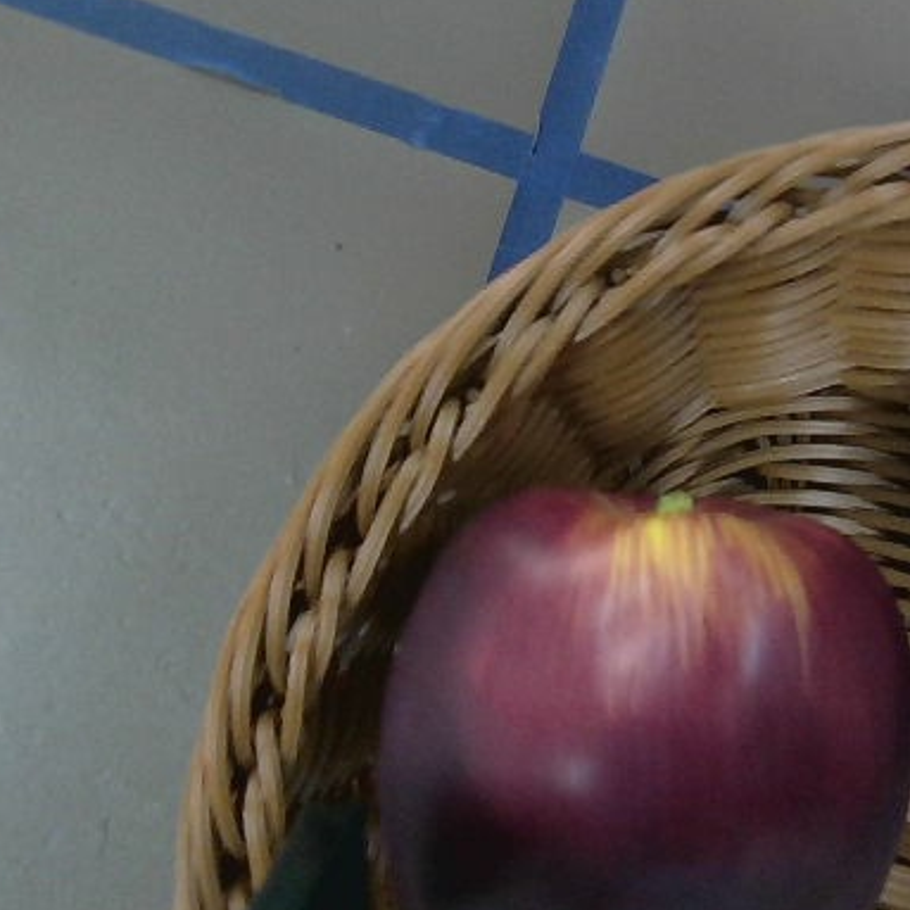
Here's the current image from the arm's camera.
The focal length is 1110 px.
Q1. distance from fingertips to the red apple at (647, 718)?
A1. 2.9 centimeters

